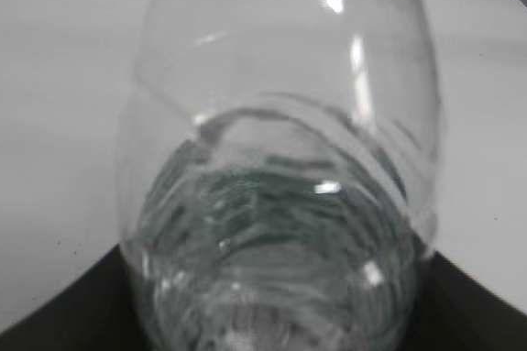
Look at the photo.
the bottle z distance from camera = 282 mm.
